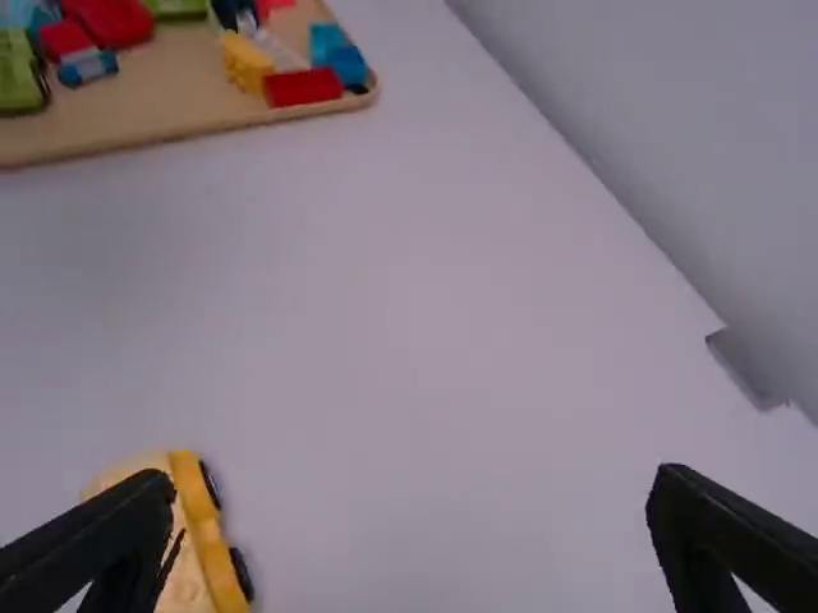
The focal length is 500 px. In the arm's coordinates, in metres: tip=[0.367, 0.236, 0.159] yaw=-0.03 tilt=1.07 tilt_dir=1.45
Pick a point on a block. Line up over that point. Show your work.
Block: pixel (320, 83)
Where the gripper would land: (359, 601)
Offset right in the image ≈ -0.058 m
Offset up in the image ≈ 0.404 m
Image right, in the arm's axes = (cos(yaw), sin(yaw)) = (cos(-0.03), sin(-0.03)) = (1.000, -0.030)
Image up, in the arm's axes = (-sin(yaw), cos(yaw)) = (0.030, 1.000)
Move = offset right · image right + offset up · image up = -0.058 · (1.000, -0.030) + 0.404 · (0.030, 1.000) = (-0.046, 0.406) m
Goal = tip + move = (0.367, 0.236) + (-0.046, 0.406) = (0.321, 0.642) m
Length of the move = √((-0.046)² + 0.406²) = 0.409 m
Lined up already (within 0.02 m)? 0.409 ≥ 0.02, so no
